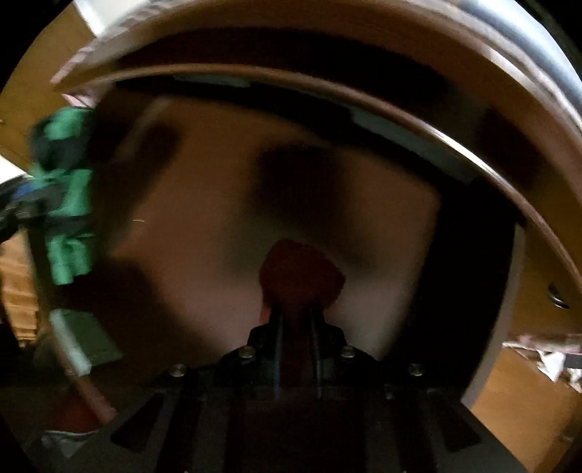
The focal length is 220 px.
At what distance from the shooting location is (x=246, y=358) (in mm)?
86

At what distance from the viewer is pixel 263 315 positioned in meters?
0.144
